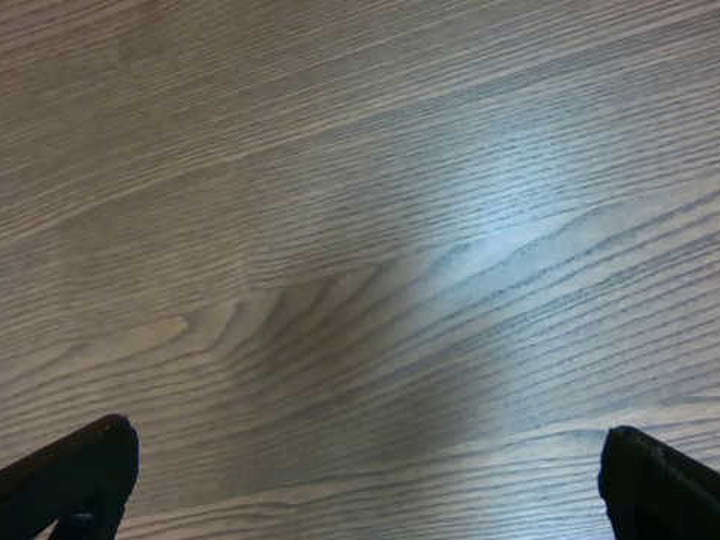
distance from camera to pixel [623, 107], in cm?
Pixel [623, 107] sits about 28.2 cm away.
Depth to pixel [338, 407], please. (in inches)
Pixel [338, 407] sits about 12.0 in away.
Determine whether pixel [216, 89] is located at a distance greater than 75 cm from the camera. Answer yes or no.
No
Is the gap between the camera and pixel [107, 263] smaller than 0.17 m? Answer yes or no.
No
